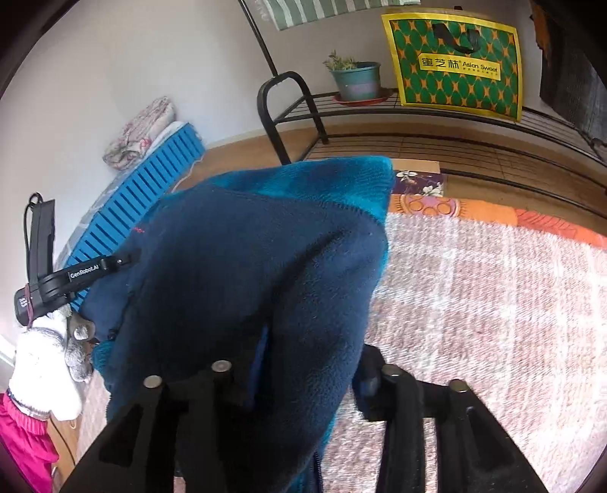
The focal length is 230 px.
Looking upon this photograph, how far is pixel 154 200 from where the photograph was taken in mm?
1257

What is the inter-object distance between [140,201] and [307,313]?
1.561 m

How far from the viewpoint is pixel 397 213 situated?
0.177m

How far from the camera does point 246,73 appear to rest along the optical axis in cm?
88.7

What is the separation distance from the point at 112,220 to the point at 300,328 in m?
1.522

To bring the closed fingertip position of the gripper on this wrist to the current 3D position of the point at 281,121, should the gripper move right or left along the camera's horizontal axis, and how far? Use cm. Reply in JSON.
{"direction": "left", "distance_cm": 8.0}

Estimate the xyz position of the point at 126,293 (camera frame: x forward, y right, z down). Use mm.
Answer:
(157, -154, 25)

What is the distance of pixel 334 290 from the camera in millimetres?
91

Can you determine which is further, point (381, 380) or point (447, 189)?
point (447, 189)

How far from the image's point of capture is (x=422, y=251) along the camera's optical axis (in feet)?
0.490

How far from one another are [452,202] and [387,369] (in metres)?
0.154

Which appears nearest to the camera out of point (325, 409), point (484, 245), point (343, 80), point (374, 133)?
point (325, 409)

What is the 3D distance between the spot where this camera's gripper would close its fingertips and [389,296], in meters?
0.057

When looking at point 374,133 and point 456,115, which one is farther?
point 374,133

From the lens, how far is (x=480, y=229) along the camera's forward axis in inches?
5.41

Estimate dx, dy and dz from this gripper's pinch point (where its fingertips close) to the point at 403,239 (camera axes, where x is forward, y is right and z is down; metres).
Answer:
(0.033, 0.071, -0.055)

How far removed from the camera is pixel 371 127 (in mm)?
846

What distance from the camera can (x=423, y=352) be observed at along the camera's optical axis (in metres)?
0.112

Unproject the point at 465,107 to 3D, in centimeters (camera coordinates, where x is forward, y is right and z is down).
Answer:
(37.7, 39.4, -38.7)

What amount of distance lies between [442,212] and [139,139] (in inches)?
64.75

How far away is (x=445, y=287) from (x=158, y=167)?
1.651 meters

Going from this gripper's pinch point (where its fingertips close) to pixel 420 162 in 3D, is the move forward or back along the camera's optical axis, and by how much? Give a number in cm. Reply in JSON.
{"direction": "forward", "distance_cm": 36.7}

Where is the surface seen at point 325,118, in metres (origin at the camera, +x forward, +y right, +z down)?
(0.918, 0.089, -0.667)

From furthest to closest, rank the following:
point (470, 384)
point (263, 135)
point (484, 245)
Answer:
point (263, 135), point (484, 245), point (470, 384)

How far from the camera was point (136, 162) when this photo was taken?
1155mm

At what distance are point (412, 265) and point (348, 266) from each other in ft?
0.252
